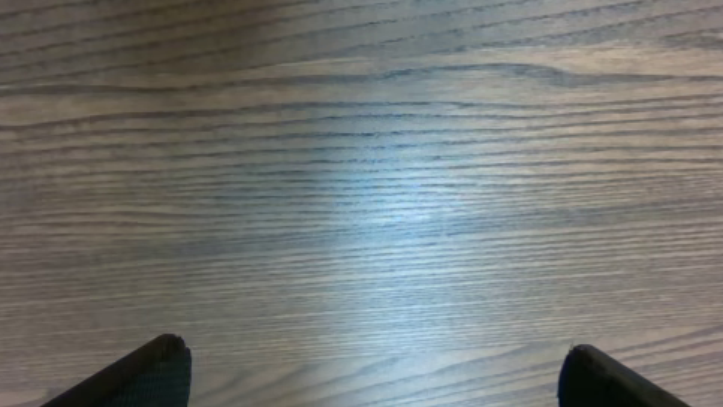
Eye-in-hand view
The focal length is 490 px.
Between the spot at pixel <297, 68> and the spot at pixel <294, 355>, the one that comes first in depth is the spot at pixel <297, 68>.
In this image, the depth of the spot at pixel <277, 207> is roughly 20 cm.
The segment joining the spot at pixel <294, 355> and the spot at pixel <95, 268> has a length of 10 cm.
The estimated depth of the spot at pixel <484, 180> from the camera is 19 cm.
